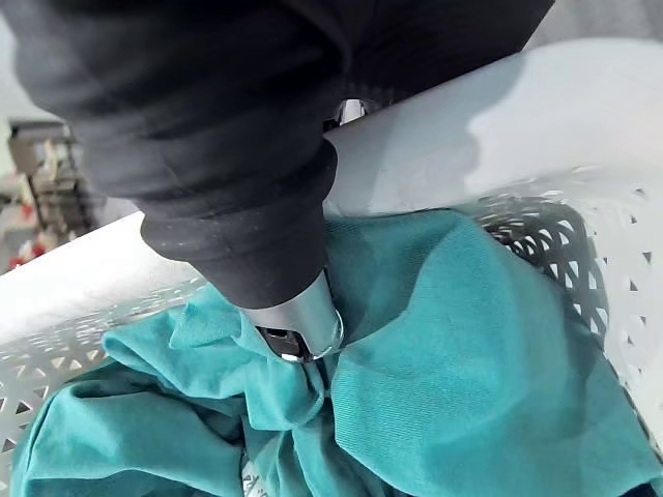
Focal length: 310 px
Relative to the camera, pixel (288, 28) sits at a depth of 42 mm.
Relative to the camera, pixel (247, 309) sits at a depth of 73 mm.
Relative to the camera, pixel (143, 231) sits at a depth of 62 mm.
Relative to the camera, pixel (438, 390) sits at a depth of 90 mm.
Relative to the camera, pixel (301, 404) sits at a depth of 108 mm.
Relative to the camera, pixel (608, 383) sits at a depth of 103 mm.
